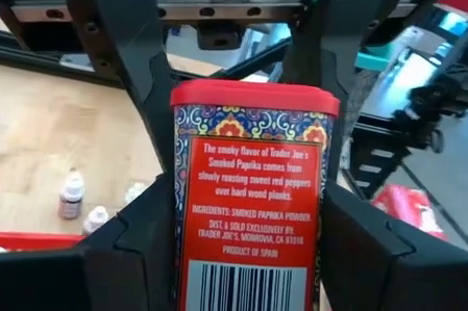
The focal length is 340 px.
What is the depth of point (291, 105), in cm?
8.6
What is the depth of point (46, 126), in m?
0.403
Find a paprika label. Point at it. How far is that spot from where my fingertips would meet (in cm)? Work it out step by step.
Where the fingertips would meet: pixel (242, 186), depth: about 11.0 cm
Paprika label: pixel (252, 196), depth: about 8.5 cm
Forward = object depth - fingertip depth = 8.5 - 11.0 = -2.5 cm
Right of the fingertips: about 0.0 cm
Down from the fingertips: about -0.2 cm
Total distance = sqrt(forward^2 + right^2 + down^2) = sqrt((-2.5)^2 + 0.0^2 + (-0.2)^2) = 2.5 cm
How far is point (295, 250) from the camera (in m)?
0.084
